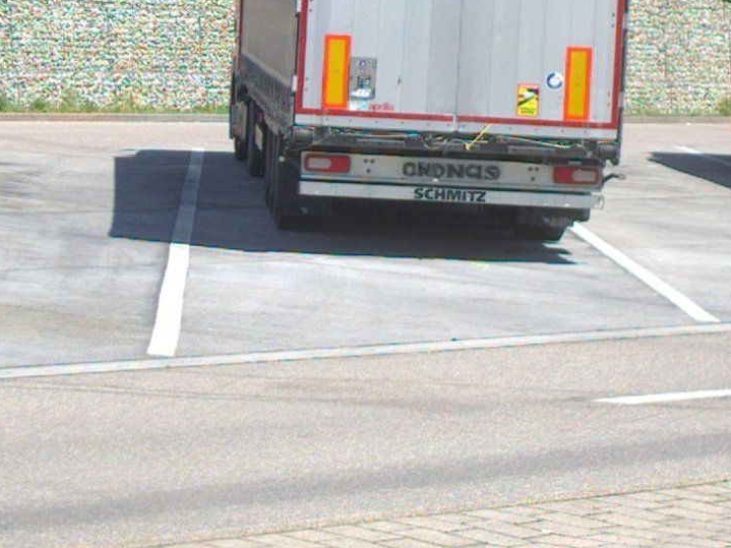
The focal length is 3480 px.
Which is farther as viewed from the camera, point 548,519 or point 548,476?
point 548,476

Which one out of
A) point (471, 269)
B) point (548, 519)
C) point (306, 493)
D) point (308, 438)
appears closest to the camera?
point (548, 519)

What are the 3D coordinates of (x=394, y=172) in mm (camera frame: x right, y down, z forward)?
(224, -782, 26916)

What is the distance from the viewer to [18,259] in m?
24.7

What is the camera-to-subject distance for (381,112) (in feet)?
87.6

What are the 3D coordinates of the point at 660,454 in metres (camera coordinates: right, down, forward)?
(1.18, 0.72, 14.01)

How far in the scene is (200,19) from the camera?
5532 cm

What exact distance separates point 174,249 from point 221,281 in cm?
254

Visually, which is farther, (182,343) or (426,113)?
(426,113)

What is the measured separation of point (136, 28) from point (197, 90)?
4.91 ft

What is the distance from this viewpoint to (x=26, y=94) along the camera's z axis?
5148 centimetres

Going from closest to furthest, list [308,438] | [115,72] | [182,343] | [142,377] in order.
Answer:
[308,438], [142,377], [182,343], [115,72]

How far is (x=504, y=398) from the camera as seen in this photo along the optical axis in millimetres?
16707

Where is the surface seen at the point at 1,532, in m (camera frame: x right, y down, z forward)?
(-1.18, 0.83, 11.28)

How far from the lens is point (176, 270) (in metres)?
24.5

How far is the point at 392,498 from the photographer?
1243cm

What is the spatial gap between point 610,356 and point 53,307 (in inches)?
150

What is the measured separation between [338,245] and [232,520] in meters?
15.4

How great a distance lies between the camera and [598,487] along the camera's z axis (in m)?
12.9

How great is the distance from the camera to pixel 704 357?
19549 mm

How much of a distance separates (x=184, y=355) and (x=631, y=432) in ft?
15.3

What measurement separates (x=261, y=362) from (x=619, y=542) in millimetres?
8613

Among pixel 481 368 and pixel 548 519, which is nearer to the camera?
pixel 548 519
